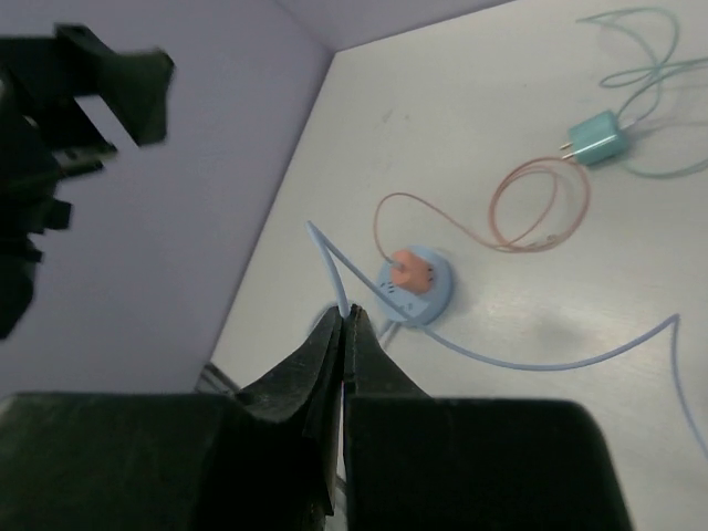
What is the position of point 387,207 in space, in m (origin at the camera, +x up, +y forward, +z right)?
(0.085, 0.659, 0.038)

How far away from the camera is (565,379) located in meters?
0.408

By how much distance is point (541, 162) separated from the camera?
0.500 metres

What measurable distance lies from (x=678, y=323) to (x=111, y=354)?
817 millimetres

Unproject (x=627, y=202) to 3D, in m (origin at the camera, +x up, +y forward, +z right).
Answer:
(0.059, 0.420, 0.258)

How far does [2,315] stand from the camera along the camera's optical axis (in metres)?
0.335

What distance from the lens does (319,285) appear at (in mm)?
713

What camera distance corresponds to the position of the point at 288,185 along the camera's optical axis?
891mm

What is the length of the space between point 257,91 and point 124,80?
24.73 inches

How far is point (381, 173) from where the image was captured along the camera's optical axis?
2.288 feet

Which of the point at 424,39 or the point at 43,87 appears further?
the point at 424,39

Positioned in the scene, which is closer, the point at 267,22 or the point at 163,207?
the point at 163,207

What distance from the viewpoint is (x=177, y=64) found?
75.7 centimetres

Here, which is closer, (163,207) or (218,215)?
(163,207)

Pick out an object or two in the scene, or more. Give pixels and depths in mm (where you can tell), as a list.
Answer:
- socket [427,297]: 518 mm
- orange cable [586,198]
- orange plug [412,270]: 498 mm
- teal plug [599,138]: 430 mm

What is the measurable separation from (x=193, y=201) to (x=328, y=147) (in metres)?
0.273

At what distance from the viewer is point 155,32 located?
72.6 centimetres

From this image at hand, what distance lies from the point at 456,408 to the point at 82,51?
0.352 metres
